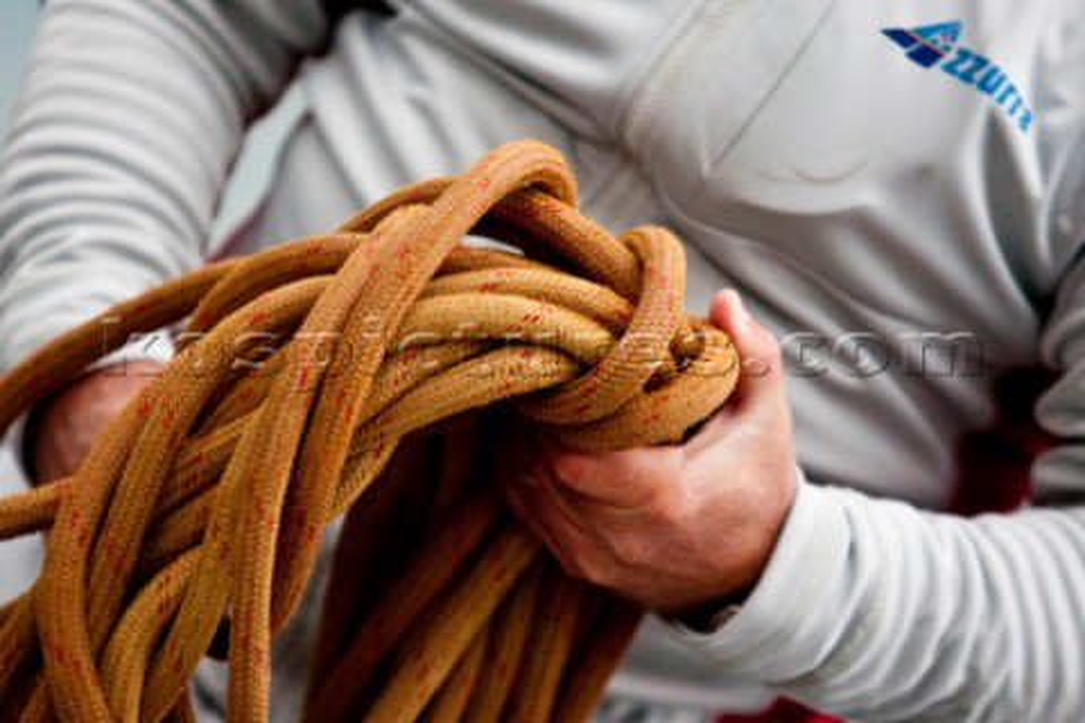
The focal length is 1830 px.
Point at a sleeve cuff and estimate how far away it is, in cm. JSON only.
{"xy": [780, 595], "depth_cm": 86.2}
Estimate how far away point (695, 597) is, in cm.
88.3
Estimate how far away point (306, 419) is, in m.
0.71
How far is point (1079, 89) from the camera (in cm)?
91.9
